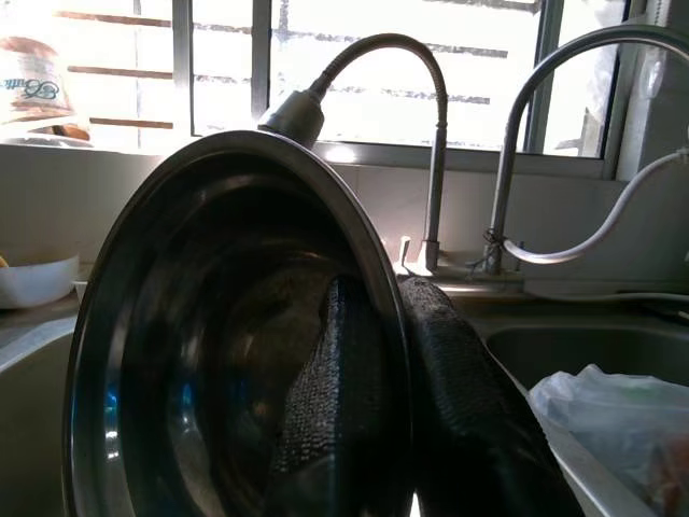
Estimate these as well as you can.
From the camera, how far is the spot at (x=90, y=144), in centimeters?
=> About 59.6 cm.
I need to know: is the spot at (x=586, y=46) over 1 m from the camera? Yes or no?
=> no
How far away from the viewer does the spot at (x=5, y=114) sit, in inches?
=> 29.2 in or so.
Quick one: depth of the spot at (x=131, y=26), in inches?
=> The spot at (x=131, y=26) sits about 27.5 in away.
